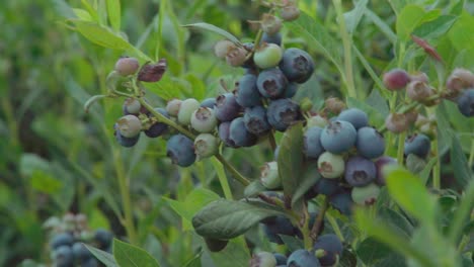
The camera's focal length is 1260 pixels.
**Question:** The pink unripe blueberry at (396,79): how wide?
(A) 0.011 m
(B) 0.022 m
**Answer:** (A)

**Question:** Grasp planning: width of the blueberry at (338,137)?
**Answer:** 0.014 m

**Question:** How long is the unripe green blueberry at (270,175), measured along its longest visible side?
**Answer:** 0.011 m

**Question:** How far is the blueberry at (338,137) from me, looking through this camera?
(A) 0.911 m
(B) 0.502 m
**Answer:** (B)

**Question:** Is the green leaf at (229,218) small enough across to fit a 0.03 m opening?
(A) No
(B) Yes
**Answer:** (B)

